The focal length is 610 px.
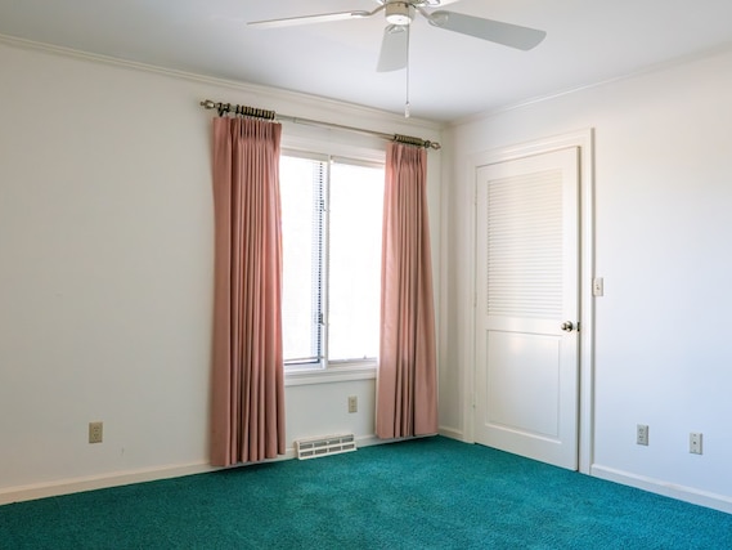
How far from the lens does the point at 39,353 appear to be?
3427 millimetres

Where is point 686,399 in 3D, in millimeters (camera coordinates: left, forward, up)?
(-1826, 3408, -711)

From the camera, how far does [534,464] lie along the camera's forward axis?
412 cm

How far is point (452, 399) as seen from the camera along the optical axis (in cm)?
491

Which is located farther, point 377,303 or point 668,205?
point 377,303

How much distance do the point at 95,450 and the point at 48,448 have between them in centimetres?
25

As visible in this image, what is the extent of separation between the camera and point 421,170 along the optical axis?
4.82m

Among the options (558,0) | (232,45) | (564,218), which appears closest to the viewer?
(558,0)

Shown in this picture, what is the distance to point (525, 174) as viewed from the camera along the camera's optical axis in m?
4.38

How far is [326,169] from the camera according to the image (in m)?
4.44

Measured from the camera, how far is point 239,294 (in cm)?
390

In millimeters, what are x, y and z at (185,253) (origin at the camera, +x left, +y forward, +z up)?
(1141, 3874, 139)

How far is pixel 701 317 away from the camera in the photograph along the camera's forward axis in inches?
132

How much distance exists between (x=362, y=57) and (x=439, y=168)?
1.68 meters

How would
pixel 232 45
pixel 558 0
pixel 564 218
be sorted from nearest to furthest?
pixel 558 0 → pixel 232 45 → pixel 564 218

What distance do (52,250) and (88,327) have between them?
0.48m

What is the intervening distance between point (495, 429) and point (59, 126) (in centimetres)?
355

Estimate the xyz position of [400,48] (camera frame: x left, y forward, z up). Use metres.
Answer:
(-0.16, 2.77, 1.04)

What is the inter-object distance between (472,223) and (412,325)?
0.94 metres

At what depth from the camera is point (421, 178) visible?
15.8ft

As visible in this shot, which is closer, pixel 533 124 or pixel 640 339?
pixel 640 339

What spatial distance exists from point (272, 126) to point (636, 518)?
3199mm

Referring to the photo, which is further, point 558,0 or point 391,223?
point 391,223
